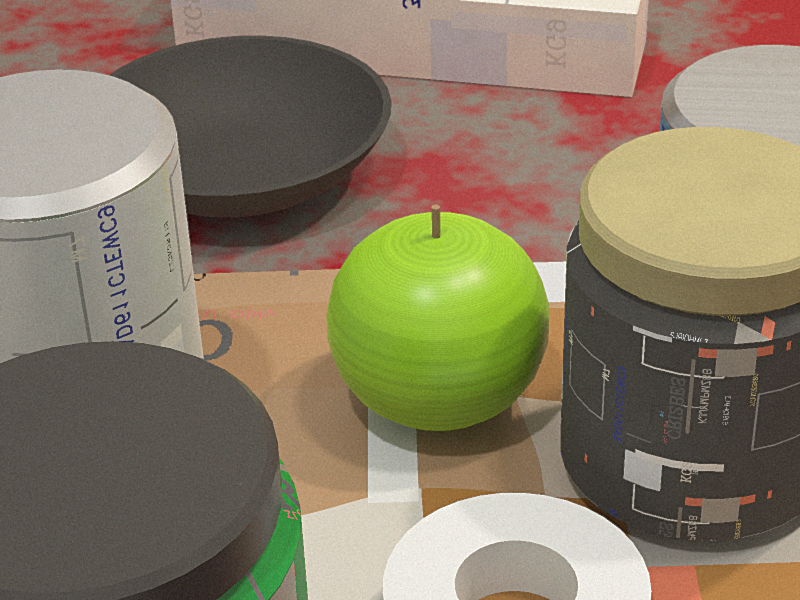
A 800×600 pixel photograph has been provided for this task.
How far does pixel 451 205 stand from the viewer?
639 mm

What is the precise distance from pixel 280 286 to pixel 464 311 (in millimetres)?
117

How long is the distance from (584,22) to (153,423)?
369 millimetres

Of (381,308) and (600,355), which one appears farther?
(381,308)

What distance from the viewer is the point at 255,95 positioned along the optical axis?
0.686 meters

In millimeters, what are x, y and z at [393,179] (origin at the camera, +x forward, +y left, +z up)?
(654, 2, 44)

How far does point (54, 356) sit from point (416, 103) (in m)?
0.343

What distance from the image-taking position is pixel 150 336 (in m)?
0.484

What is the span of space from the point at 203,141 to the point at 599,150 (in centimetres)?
15.0

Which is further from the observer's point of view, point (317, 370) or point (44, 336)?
point (317, 370)

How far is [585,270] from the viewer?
47.0 centimetres

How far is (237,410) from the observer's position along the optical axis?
1.185ft

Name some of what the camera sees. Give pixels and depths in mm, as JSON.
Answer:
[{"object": "bowl", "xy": [263, 118], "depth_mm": 682}]

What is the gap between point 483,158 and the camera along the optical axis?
664 millimetres

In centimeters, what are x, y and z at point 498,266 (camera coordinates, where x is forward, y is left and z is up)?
(50.9, -2.8, 1.0)

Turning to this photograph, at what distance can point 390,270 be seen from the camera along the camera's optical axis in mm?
507

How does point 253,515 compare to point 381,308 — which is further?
point 381,308

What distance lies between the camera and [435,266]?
19.84 inches
